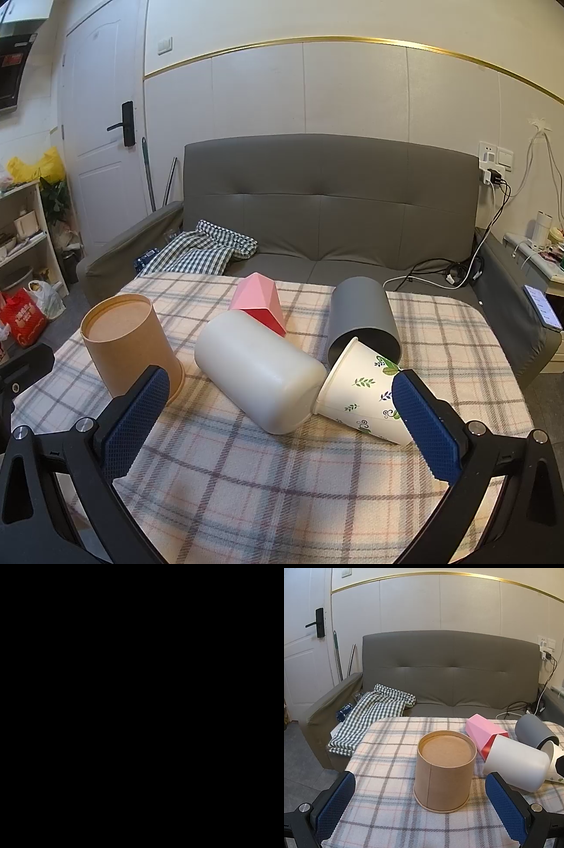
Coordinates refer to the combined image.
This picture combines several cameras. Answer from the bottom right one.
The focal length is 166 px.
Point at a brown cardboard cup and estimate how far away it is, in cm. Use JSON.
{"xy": [443, 770], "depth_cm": 16.9}
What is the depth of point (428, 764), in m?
0.18
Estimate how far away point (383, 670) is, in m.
0.97
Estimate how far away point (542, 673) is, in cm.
91.0
